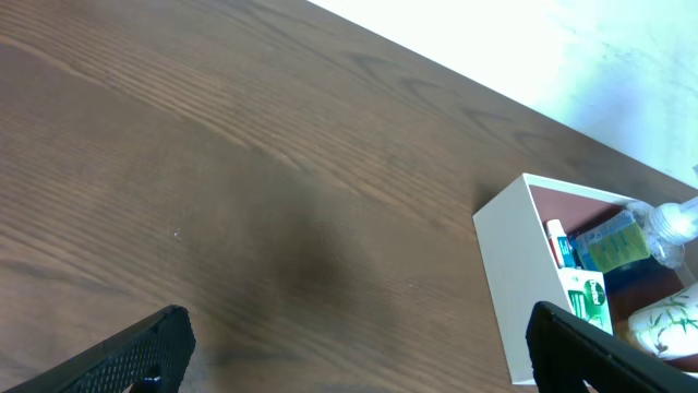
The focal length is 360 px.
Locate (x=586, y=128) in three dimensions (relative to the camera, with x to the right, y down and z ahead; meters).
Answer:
(0.425, -0.125, 0.638)

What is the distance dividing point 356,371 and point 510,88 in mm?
543

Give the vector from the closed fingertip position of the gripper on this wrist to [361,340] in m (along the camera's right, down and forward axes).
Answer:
(0.009, 0.093, 0.220)

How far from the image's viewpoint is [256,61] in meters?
0.473

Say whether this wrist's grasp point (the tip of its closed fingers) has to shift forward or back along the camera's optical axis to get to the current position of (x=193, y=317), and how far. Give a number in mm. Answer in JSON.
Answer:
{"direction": "forward", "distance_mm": 186}

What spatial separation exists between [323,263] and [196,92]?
0.250 metres

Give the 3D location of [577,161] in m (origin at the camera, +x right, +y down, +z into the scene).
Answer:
(0.382, -0.061, 0.596)

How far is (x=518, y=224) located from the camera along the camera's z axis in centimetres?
36.5

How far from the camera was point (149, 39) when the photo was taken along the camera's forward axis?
432 mm

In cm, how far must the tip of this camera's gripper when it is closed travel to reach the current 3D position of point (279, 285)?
23.6

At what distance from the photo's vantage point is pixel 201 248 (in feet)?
1.027

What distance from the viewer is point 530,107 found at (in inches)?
25.12

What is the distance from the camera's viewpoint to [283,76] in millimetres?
473

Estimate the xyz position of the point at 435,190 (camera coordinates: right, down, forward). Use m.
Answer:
(0.106, -0.008, 0.449)

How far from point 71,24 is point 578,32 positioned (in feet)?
2.225

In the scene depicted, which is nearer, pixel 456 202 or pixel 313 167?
pixel 313 167

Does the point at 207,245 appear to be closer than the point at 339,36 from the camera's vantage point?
Yes

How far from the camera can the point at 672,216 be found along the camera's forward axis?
35.6 cm

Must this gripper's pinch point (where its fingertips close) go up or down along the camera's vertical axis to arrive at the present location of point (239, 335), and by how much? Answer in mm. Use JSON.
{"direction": "down", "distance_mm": 78}

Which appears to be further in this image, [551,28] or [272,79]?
[551,28]

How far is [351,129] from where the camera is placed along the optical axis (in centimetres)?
45.9

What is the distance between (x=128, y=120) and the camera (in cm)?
35.9

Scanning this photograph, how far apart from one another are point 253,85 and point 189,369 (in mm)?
326

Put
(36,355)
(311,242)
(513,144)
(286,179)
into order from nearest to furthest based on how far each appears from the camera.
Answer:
(36,355) < (311,242) < (286,179) < (513,144)

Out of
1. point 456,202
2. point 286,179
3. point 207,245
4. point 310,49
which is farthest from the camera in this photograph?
point 310,49

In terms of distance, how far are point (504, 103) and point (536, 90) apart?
55mm

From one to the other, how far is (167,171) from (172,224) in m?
0.058
